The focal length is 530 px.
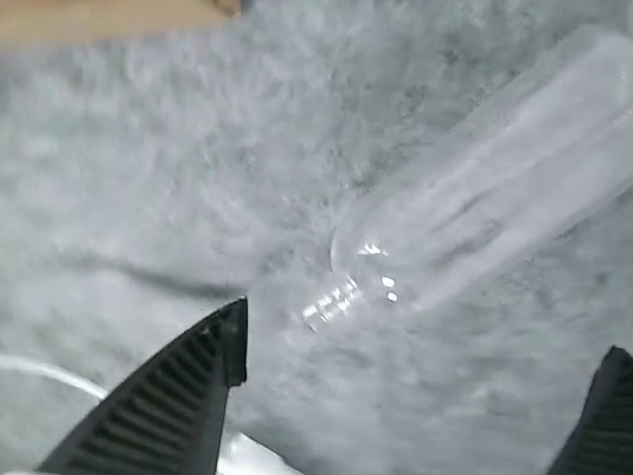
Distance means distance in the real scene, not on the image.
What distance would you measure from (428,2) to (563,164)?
0.213 feet

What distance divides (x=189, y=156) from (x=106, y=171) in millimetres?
29

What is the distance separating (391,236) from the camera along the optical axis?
17.9cm

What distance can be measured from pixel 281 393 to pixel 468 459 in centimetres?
7.4

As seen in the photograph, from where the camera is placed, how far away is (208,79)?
16.9 cm

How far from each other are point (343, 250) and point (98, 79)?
9.7cm

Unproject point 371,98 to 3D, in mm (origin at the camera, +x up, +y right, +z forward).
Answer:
(43, 17, 168)

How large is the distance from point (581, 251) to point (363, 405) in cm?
9.2

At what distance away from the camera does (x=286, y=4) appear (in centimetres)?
16.2

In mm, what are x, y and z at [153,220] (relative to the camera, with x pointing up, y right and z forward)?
(6, -56, 183)

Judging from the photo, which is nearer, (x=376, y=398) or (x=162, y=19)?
(x=162, y=19)

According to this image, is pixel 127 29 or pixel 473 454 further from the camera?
pixel 473 454

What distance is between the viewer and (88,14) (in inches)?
5.35

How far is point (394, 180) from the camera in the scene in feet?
0.570

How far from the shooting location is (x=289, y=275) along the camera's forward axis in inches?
7.27

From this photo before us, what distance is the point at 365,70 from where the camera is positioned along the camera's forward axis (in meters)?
0.165

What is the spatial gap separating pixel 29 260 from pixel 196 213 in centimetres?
6.4

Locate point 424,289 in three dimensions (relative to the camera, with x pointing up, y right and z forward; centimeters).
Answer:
(-1.8, 3.7, 18.3)

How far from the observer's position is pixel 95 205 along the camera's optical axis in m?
0.183

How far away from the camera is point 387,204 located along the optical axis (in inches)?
6.93
